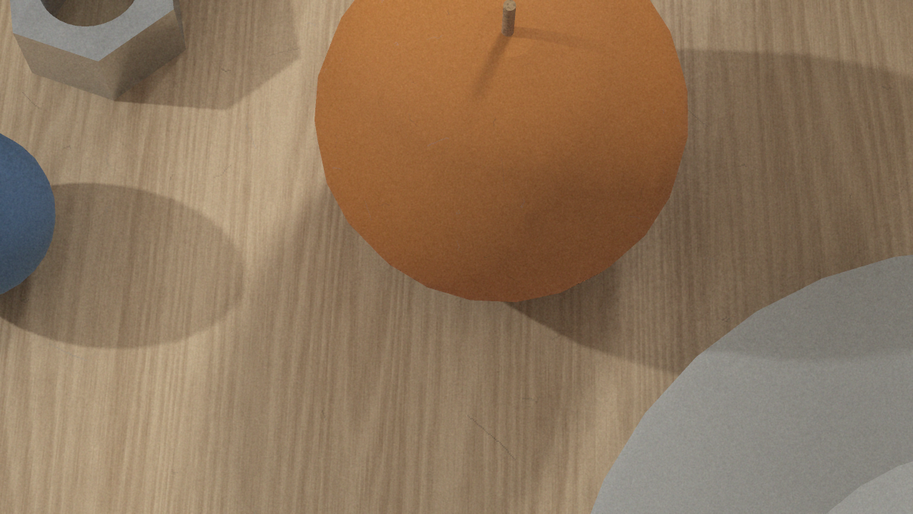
Prompt: Range to the surface at (30, 67)? Measure in mm. Answer in JSON.
Response: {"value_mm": 410}

Prompt: Range to the surface at (640, 83)? Measure in mm. Answer in JSON.
Response: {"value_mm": 339}

Prompt: Range to the surface at (820, 358)? Measure in mm. Answer in JSON.
Response: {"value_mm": 373}

